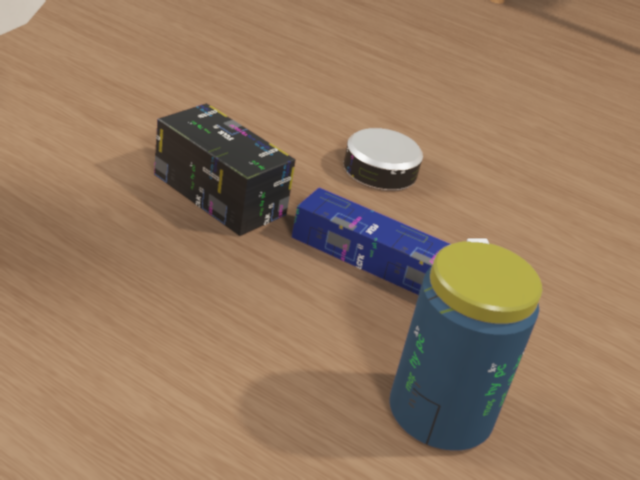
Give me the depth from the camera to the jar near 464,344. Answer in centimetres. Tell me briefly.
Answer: It's about 61.6 centimetres away.
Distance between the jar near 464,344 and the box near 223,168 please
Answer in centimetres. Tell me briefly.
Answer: 32.9 centimetres
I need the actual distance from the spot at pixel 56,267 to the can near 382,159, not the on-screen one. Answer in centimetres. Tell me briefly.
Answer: Roughly 36.5 centimetres.
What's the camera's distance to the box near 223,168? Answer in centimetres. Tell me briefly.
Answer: It's about 84.4 centimetres away.
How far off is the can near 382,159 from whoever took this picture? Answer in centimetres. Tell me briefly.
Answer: It's 96.0 centimetres away.
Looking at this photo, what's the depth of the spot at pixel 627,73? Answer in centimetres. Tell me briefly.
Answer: The depth is 136.8 centimetres.
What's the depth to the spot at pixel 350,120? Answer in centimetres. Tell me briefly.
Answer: About 109.7 centimetres.
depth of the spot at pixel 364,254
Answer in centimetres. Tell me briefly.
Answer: Maybe 84.2 centimetres.
